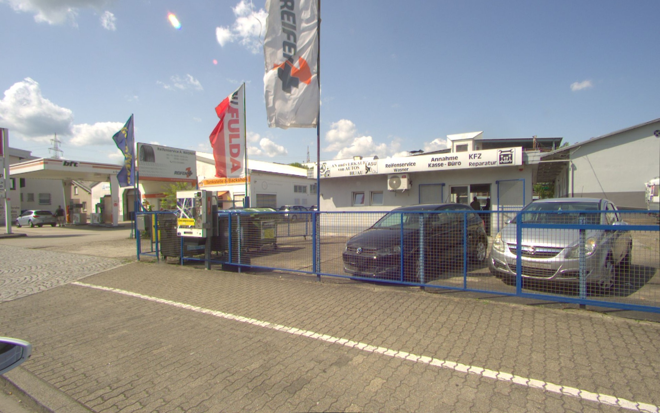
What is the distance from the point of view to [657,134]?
2508 centimetres

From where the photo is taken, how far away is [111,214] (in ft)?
94.6

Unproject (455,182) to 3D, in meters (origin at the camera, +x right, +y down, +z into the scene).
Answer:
(5.18, -1.20, 13.94)

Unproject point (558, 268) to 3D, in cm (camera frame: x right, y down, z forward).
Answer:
(336, 79, 497)

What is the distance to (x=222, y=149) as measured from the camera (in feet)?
43.0

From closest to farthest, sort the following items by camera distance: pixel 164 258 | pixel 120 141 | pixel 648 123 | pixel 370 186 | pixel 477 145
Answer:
pixel 164 258, pixel 370 186, pixel 120 141, pixel 648 123, pixel 477 145

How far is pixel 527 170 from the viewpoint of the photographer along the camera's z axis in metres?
12.6

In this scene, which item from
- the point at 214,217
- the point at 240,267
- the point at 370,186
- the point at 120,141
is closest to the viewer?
the point at 240,267

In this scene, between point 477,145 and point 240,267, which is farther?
point 477,145

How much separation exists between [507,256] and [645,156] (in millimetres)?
29076

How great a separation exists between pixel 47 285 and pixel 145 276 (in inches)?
67.1

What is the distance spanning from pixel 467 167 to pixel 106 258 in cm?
1260

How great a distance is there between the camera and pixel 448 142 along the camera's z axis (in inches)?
3027

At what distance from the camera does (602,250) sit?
4.81 m

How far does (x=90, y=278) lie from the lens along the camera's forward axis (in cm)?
711

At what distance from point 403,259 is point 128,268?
6633 mm

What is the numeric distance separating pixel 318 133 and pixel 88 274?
5.99 m

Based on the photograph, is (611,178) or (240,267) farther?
(611,178)

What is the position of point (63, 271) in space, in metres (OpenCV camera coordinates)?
(-6.22, 1.31, 7.87)

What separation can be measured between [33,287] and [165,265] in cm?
248

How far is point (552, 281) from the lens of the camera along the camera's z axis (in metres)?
5.03

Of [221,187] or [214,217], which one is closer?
[214,217]

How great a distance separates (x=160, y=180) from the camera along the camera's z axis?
394 inches
